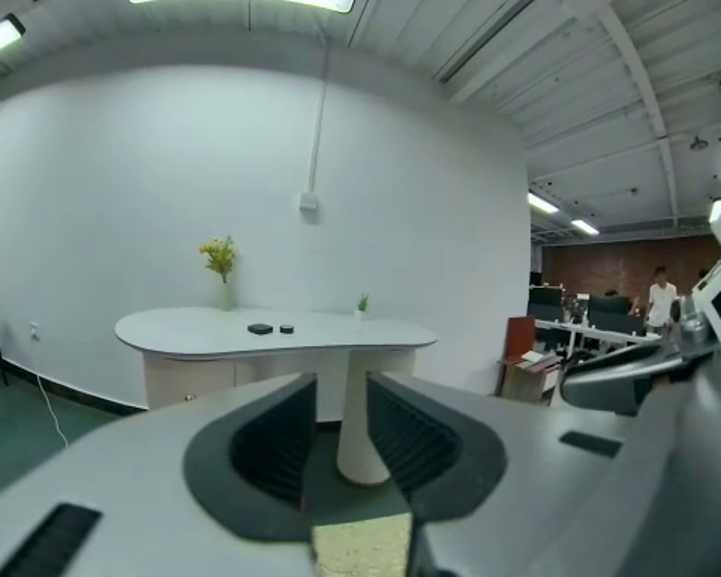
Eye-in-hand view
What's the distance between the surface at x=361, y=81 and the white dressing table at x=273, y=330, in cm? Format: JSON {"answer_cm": 154.0}
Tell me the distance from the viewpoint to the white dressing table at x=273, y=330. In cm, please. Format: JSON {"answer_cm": 75.4}
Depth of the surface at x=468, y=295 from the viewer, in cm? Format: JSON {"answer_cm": 151.8}
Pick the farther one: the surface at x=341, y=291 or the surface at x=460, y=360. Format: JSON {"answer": "surface at x=460, y=360"}
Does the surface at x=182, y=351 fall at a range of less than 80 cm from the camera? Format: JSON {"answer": true}
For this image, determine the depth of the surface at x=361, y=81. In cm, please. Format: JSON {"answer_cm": 110.7}
